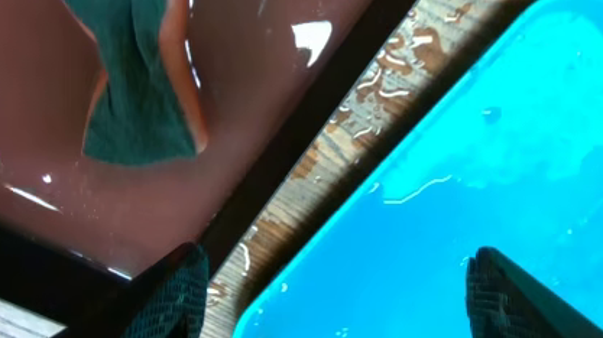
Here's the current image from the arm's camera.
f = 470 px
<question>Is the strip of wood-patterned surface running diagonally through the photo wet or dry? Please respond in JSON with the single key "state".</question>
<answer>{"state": "wet"}</answer>
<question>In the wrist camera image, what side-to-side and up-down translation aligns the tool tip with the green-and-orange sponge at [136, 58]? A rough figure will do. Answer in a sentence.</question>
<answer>Correction is 84 millimetres to the left and 3 millimetres up.</answer>
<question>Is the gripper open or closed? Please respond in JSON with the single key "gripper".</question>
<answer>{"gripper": "open"}</answer>
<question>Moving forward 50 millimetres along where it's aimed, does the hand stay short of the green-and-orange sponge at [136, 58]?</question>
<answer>Yes.</answer>
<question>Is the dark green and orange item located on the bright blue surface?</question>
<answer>No, it is not.</answer>
